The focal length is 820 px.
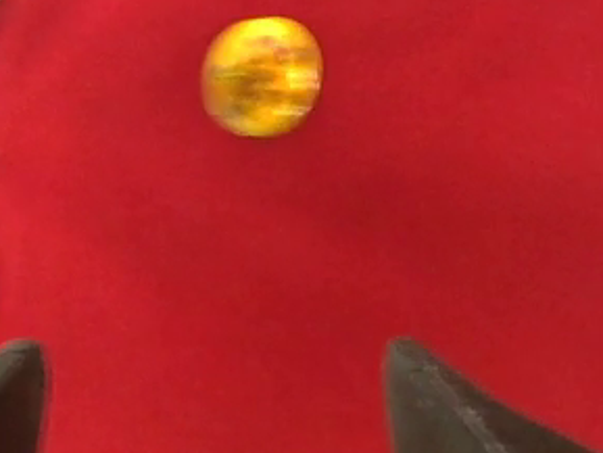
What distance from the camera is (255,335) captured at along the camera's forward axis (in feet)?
1.023

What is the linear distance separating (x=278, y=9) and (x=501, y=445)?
24.7 centimetres

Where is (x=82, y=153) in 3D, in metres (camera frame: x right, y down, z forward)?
(-0.096, -0.032, 0.353)

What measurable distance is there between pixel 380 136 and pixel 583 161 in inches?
2.69

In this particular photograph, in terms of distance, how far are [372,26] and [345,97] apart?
0.087ft

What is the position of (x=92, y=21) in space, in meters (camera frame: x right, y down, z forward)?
(-0.091, -0.089, 0.353)

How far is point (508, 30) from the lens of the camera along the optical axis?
276mm

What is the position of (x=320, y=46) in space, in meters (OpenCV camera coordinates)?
(0.006, -0.066, 0.306)

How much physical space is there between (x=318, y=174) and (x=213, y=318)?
0.071 m

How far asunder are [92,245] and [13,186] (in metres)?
0.053

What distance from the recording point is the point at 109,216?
34.5 centimetres

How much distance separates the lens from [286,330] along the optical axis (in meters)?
0.306

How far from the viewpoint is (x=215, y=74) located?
32.4cm

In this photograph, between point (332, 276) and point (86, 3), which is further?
point (86, 3)

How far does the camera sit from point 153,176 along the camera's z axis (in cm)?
33.6

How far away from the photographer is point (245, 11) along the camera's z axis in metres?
0.321

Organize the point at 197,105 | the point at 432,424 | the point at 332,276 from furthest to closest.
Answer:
1. the point at 197,105
2. the point at 332,276
3. the point at 432,424

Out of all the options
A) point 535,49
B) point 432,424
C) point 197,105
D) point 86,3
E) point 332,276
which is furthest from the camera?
point 86,3

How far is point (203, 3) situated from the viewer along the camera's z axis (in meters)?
0.329

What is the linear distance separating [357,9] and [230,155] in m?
0.073

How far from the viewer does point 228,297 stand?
12.54 inches

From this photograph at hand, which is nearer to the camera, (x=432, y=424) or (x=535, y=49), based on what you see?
(x=432, y=424)
